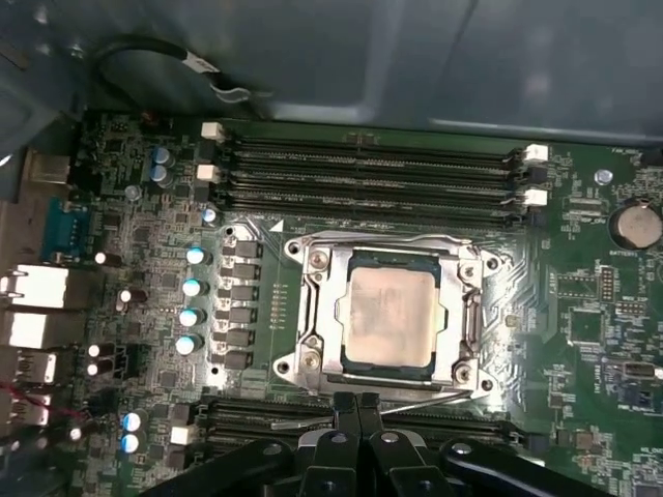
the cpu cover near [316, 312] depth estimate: 19cm
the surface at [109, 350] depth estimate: 19cm
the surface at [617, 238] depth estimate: 19cm
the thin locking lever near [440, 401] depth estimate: 19cm
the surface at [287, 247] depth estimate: 19cm
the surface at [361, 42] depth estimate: 14cm
